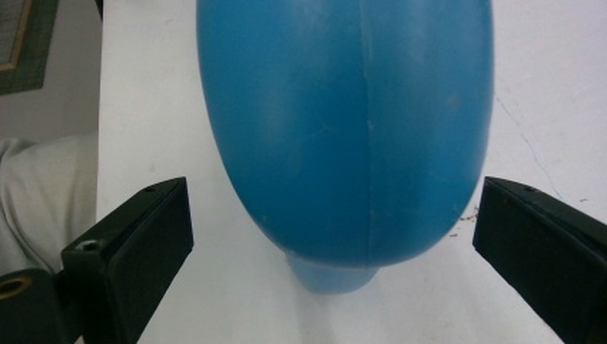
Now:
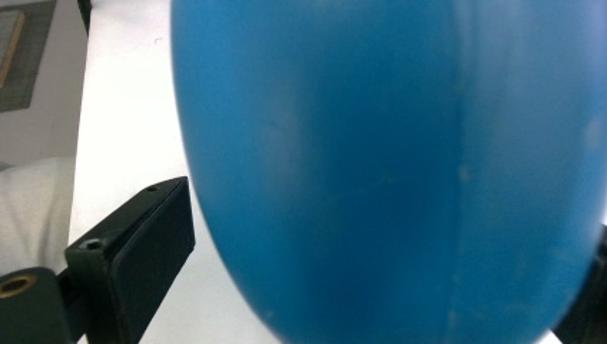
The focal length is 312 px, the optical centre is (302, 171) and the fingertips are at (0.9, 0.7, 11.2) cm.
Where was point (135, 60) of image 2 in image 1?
[148, 43]
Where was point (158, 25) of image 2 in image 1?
[169, 7]
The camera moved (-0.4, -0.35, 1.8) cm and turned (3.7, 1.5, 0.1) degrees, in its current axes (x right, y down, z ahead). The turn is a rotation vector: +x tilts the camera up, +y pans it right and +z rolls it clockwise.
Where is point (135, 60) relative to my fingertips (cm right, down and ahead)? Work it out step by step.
In image 1: (148, 43)
Lens distortion: small
With the camera's turn undone = (148, 43) rotated by (-3.7, -1.5, -0.1) degrees = (141, 65)
Disparity in x = 141 − 135 = 6 px, too small to triangulate
Estimated depth ≈ 25.6 cm
Right of the camera ≈ -13.9 cm
Down from the camera ≈ -9.2 cm
Offset = (right, down, depth) − fingertips = (-13.9, -9.2, 25.6) − (0.9, 0.7, 11.2) = (-14.8, -9.9, 14.4) cm
Would the fingertips close on that exact spot? no
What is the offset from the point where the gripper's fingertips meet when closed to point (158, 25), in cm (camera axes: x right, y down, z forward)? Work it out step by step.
In image 1: (169, 7)
Lens distortion: small
With the camera's turn undone = (169, 7) rotated by (-3.7, -1.5, -0.1) degrees = (163, 30)
Disparity in x = 163 − 158 = 5 px, too small to triangulate
Estimated depth ≈ 27.6 cm
Right of the camera ≈ -12.9 cm
Down from the camera ≈ -13.1 cm
Offset = (right, down, depth) − fingertips = (-12.9, -13.1, 27.6) − (0.9, 0.7, 11.2) = (-13.8, -13.8, 16.4) cm
Would the fingertips close on that exact spot? no
